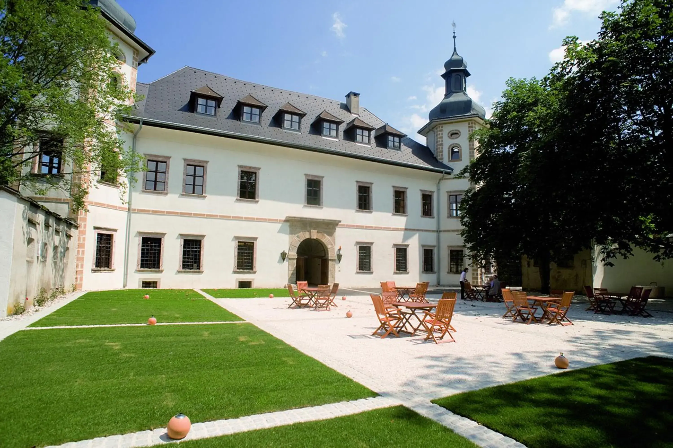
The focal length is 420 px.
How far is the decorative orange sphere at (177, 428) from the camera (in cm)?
357.0
